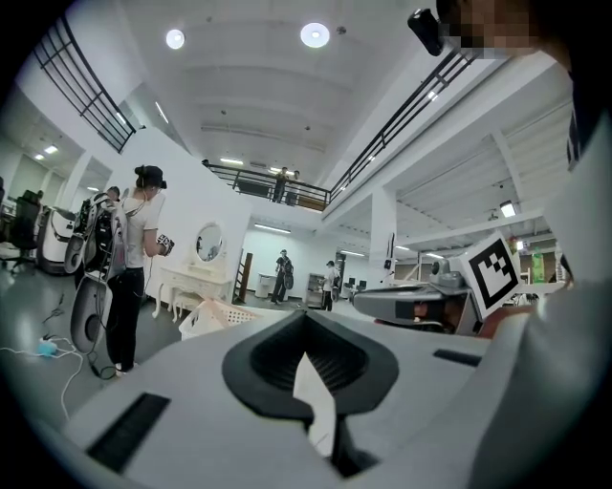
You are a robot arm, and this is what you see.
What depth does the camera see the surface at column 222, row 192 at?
7.3 feet
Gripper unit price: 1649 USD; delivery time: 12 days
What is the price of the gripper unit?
The gripper unit costs 1649 USD.
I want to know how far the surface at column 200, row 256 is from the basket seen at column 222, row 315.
6.6 feet
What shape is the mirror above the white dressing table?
The mirror is oval.
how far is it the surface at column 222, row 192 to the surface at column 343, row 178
10.1 feet
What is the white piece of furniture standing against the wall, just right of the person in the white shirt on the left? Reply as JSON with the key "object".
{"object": "dressing table"}
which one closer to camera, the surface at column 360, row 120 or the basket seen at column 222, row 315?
The basket seen at column 222, row 315
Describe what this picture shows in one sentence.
A wide-angle view from a grey gripper device shows a large white indoor workspace with several people, some equipment and a railed upper level.
